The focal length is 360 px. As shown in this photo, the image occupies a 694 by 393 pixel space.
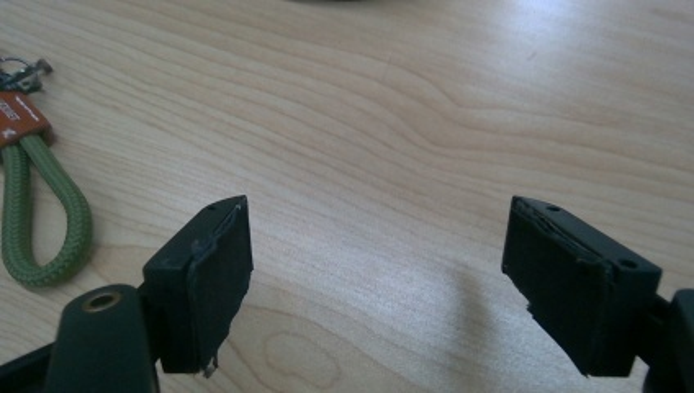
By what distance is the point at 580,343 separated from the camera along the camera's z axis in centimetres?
6.9

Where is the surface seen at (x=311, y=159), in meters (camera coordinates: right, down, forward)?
(-0.014, -0.015, 0.146)

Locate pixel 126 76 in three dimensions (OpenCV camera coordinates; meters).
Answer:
(-0.108, -0.059, 0.173)

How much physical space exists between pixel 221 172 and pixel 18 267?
73 mm

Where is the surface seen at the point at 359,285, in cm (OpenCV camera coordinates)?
(0.4, 3.0, 12.0)

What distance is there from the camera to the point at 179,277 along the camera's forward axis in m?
0.061

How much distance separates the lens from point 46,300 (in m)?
0.120

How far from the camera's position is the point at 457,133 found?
0.493ft

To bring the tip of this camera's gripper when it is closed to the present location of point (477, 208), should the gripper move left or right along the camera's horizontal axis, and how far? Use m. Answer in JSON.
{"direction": "right", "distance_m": 0.040}

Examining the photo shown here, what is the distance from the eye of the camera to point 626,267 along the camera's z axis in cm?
6.1

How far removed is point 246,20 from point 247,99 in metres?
0.059

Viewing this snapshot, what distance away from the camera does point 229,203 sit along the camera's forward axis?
88 mm

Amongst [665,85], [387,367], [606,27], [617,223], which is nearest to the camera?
[387,367]

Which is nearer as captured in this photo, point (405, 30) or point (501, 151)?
point (501, 151)

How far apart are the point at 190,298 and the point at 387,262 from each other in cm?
7.4

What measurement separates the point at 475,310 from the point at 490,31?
0.469ft

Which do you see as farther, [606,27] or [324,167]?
[606,27]

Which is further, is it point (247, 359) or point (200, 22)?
point (200, 22)

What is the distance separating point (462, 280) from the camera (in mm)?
119

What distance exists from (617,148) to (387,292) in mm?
113

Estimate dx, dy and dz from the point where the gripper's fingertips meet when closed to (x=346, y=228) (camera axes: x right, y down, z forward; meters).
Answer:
(-0.009, 0.005, 0.018)

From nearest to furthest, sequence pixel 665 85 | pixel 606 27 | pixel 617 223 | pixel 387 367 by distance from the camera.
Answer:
pixel 387 367
pixel 617 223
pixel 665 85
pixel 606 27

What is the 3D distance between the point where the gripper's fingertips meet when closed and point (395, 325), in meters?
0.035

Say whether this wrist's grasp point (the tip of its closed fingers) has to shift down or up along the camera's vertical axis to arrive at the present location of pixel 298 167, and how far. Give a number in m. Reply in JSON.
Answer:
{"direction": "up", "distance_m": 0.018}

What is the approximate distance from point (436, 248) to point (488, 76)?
92 millimetres

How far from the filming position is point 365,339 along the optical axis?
0.111 meters

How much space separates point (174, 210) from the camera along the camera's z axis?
13.6 cm
